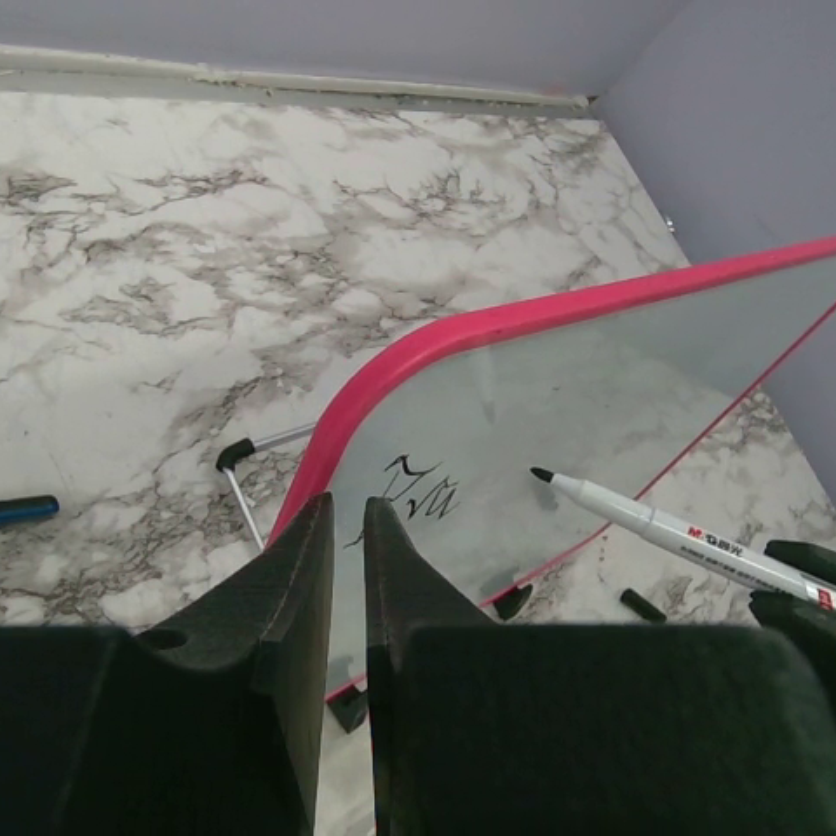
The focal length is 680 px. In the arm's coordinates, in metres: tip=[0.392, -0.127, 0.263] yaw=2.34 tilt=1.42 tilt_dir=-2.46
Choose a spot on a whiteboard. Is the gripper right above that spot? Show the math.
Whiteboard: pixel (601, 396)
Going straight down, the gripper lands at: (129, 682)
Gap right in the picture ≈ 0.097 m
Gap up in the picture ≈ 0.065 m
Picture right, in the arm's axes = (cos(yaw), sin(yaw)) = (cos(2.34), sin(2.34)) = (-0.696, 0.718)
Picture up, in the arm's axes = (-sin(yaw), cos(yaw)) = (-0.718, -0.696)
Move = gap right × picture right + gap up × picture up = 0.097 × (-0.696, 0.718) + 0.065 × (-0.718, -0.696) = (-0.114, 0.024) m
New position = tip + move = (0.392, -0.127) + (-0.114, 0.024) = (0.278, -0.103) m
Length of the move = √((-0.114)² + 0.024²) = 0.116 m
Lined up (within 0.02 m)? 0.116 ≥ 0.02, so no
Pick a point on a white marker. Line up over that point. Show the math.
White marker: pixel (681, 539)
Going straight down, the gripper lands at: (129, 682)
Gap right in the picture ≈ 0.101 m
Gap up in the picture ≈ 0.009 m
Picture right, in the arm's axes = (cos(yaw), sin(yaw)) = (cos(2.34), sin(2.34)) = (-0.696, 0.718)
Picture up, in the arm's axes = (-sin(yaw), cos(yaw)) = (-0.718, -0.696)
Move = gap right × picture right + gap up × picture up = 0.101 × (-0.696, 0.718) + 0.009 × (-0.718, -0.696) = (-0.077, 0.066) m
New position = tip + move = (0.392, -0.127) + (-0.077, 0.066) = (0.315, -0.061) m
Length of the move = √((-0.077)² + 0.066²) = 0.101 m
Already lined up (within 0.02 m)? 0.101 ≥ 0.02, so no
